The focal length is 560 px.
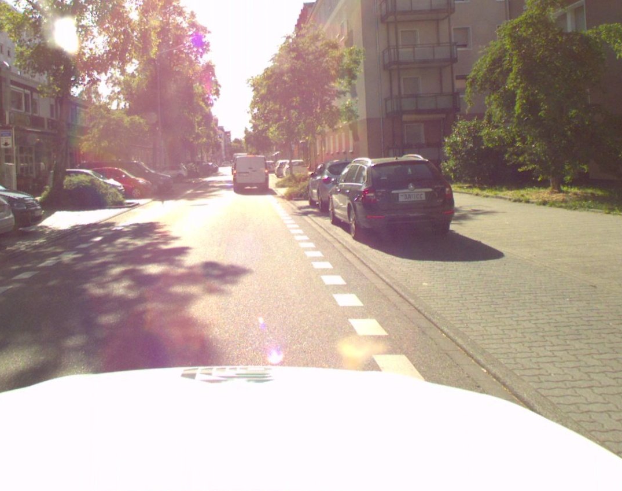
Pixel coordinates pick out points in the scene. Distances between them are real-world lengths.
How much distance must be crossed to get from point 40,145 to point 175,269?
32431 millimetres

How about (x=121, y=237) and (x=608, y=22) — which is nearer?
(x=121, y=237)

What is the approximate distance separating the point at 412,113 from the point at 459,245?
24.4 metres

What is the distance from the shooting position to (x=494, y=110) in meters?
16.2

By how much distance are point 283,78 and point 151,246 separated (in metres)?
13.6

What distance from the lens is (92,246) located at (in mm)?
10897

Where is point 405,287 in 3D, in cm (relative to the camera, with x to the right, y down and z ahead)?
(104, 45, 701)

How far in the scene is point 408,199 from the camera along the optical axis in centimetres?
992

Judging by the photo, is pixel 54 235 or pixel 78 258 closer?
pixel 78 258

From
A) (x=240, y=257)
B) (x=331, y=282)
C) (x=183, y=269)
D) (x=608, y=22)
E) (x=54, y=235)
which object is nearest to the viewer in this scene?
(x=331, y=282)

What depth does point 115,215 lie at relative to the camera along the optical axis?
18.0m

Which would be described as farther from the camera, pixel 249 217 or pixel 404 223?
pixel 249 217

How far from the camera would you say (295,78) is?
2166 cm

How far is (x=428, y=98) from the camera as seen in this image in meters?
32.2

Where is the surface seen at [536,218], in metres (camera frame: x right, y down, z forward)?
(4.44, -0.62, 12.37)

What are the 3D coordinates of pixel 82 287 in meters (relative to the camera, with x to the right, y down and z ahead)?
(-2.94, 0.55, 6.96)

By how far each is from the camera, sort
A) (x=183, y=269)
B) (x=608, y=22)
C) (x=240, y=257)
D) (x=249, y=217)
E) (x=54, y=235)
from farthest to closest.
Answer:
(x=608, y=22), (x=249, y=217), (x=54, y=235), (x=240, y=257), (x=183, y=269)

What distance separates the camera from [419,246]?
31.9ft

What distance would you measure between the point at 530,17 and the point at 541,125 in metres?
2.83

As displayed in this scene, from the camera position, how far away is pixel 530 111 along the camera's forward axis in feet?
52.8

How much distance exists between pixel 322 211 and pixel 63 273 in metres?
9.36

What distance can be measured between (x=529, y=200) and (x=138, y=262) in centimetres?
1138

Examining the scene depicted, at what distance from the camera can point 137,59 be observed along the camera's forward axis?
22853 mm
